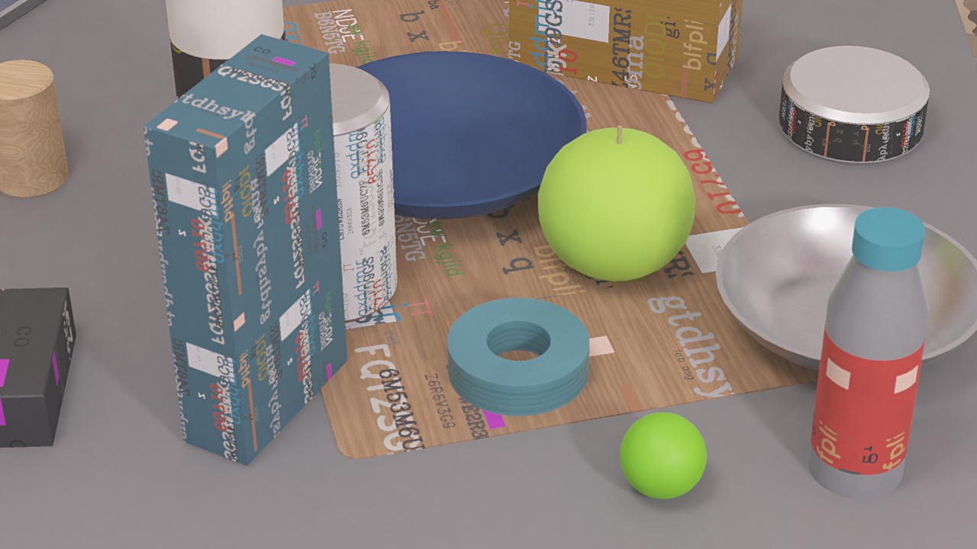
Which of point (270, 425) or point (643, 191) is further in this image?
point (643, 191)

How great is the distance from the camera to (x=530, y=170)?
1.119 meters

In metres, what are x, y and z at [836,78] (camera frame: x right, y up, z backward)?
(0.203, 0.115, -1.146)

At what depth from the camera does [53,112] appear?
1094 millimetres

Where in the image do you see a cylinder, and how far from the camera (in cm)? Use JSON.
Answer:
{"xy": [30, 131], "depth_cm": 108.7}

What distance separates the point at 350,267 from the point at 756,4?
0.424 m

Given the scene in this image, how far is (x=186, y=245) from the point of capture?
2.831 ft

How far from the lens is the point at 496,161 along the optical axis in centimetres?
113.2

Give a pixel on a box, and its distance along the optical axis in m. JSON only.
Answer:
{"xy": [249, 244], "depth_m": 0.870}

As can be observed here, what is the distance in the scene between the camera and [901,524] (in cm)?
89.6

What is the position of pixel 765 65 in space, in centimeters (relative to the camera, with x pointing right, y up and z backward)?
(17.4, 13.1, -122.6)

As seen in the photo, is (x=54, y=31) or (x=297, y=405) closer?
(x=297, y=405)

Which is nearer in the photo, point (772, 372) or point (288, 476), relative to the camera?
point (288, 476)

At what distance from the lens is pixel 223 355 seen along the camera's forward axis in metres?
0.891

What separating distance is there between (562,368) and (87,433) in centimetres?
23.3

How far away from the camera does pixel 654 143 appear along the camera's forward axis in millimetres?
1019

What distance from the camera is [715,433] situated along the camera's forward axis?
94.7 centimetres

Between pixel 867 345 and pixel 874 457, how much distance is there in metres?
0.066

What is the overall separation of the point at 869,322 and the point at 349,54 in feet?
1.606
